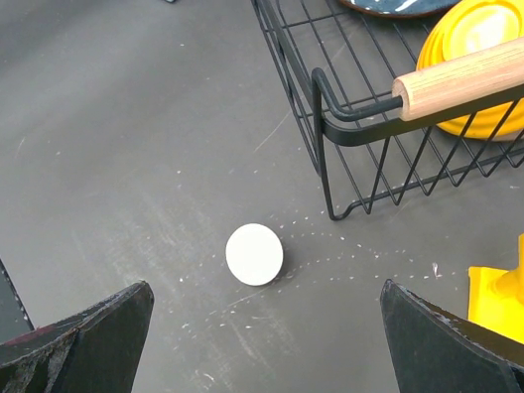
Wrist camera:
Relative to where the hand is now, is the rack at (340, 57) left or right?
right
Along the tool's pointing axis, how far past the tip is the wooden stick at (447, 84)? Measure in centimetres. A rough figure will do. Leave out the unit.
7
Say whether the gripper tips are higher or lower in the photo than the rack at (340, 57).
lower
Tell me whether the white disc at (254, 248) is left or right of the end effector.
left
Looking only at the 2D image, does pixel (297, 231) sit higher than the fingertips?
yes
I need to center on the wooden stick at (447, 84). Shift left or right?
right
